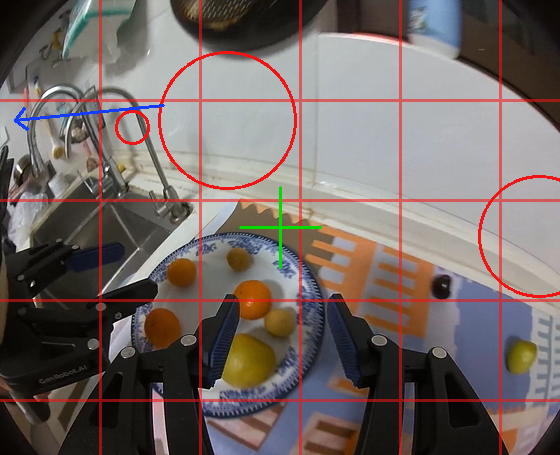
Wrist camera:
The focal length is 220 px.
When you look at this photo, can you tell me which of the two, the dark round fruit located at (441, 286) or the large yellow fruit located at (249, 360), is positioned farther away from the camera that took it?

dark round fruit

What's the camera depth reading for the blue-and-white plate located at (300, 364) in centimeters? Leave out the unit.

16.7

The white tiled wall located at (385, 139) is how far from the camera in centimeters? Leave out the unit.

20.3

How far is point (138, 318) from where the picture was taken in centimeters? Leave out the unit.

19.6

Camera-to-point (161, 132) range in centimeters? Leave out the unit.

35.4

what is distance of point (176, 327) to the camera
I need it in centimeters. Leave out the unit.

18.6

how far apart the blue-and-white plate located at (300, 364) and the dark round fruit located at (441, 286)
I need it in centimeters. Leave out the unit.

17.7

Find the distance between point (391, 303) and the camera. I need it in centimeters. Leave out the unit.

21.1

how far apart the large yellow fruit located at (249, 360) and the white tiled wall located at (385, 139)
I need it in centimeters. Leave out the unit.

25.3

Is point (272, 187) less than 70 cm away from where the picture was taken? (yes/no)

yes

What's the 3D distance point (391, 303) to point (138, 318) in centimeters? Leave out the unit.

28.8

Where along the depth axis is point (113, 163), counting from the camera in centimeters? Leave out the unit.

38.3

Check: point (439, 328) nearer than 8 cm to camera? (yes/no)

no

